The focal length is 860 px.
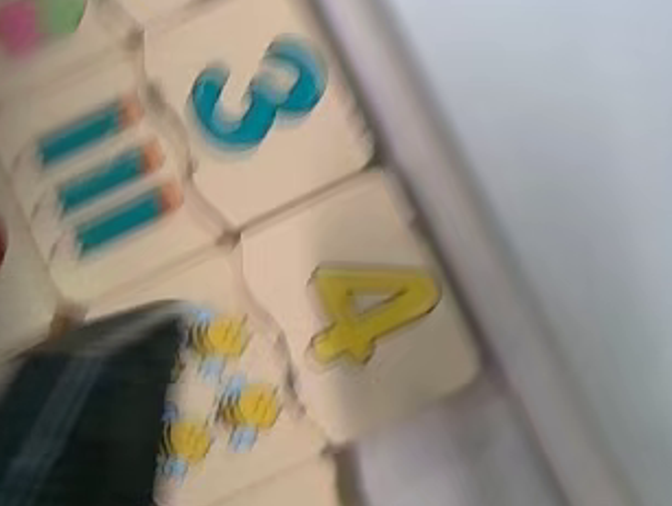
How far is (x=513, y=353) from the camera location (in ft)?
0.422

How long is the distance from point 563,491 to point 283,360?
0.046m

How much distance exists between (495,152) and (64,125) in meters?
0.068

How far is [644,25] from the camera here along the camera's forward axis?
13.4cm

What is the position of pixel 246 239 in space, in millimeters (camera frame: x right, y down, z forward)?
(-14, -2, 132)

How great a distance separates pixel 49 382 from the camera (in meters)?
0.075

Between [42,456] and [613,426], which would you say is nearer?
[42,456]

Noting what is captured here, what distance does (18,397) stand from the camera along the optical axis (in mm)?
73

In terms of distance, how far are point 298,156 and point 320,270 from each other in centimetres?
1.8

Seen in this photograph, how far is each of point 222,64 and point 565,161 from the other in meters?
0.056

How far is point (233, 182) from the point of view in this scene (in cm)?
13.3

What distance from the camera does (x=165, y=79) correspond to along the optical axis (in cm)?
13.6

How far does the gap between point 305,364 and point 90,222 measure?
0.132 ft

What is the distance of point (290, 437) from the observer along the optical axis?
12.8 centimetres

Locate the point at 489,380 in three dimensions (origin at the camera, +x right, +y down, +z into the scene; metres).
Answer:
(0.023, 0.019, 0.128)

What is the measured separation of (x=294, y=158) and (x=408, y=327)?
0.103 ft

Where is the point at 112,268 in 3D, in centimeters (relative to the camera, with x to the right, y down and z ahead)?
(-3.5, 0.2, 13.4)

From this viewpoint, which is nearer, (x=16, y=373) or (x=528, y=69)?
(x=16, y=373)

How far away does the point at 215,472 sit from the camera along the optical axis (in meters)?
0.128

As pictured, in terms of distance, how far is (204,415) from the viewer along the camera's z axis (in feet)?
0.425
